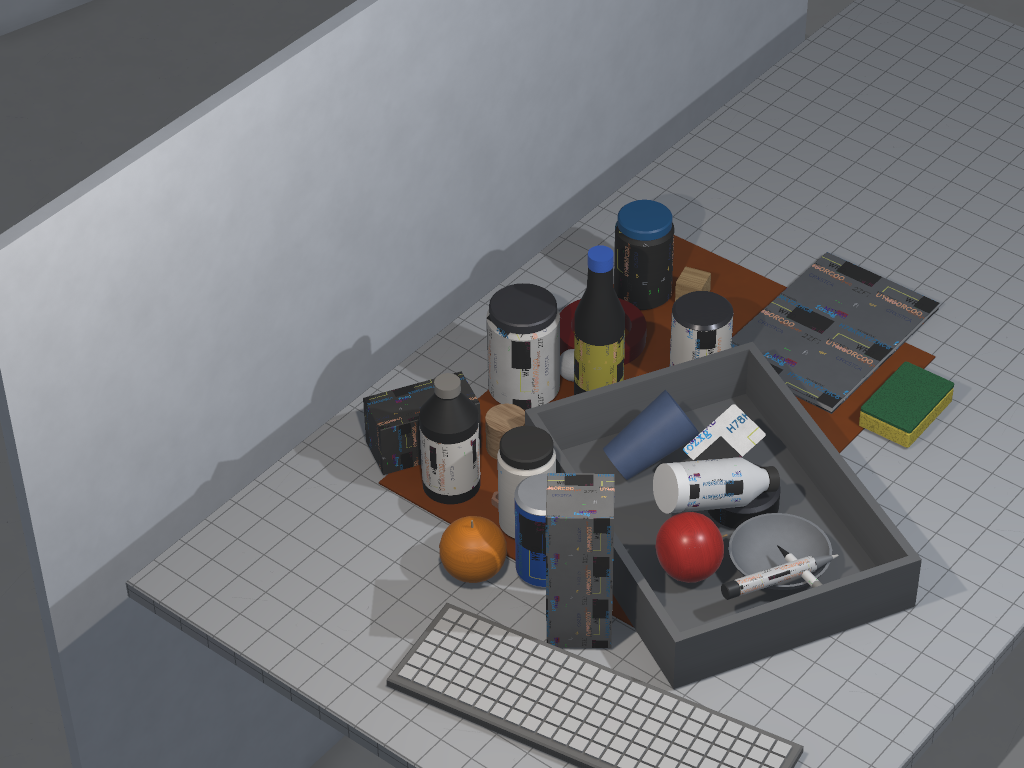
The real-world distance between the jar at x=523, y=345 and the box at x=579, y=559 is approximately 39 cm.
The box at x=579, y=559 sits 259 cm from the camera.
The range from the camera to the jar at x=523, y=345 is 290 cm.
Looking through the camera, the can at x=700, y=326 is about 292 cm away.
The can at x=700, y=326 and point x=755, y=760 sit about 59 cm from each other.
